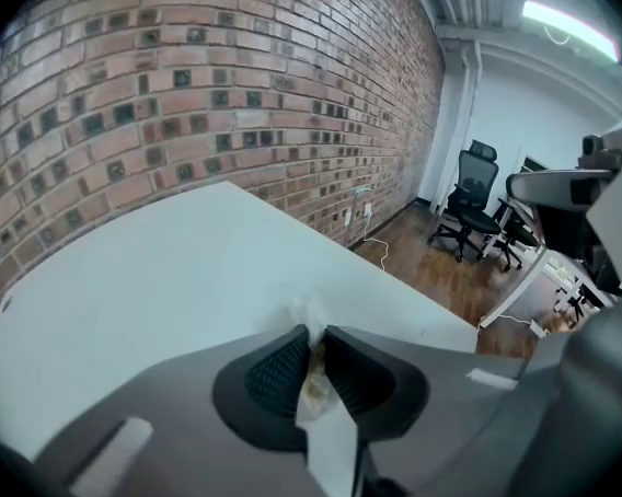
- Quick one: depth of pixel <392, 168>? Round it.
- Somewhere near 122 cm.
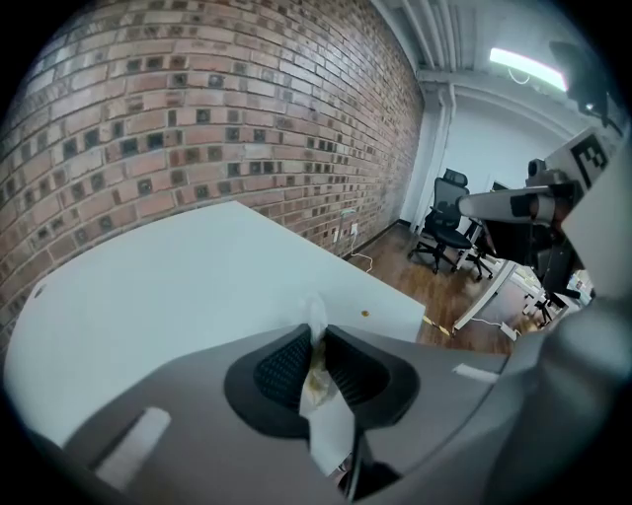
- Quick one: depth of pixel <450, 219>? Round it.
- Somewhere near 148 cm.
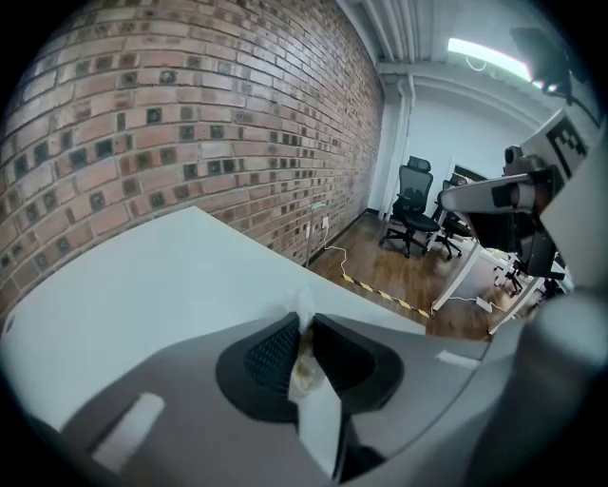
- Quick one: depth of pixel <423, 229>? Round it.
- Somewhere near 133 cm.
